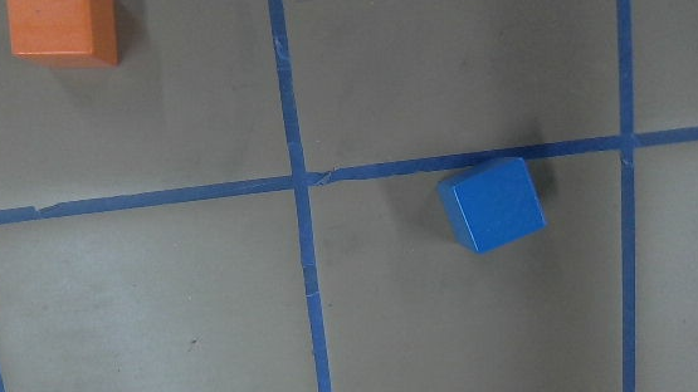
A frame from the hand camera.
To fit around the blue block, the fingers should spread 6 cm.
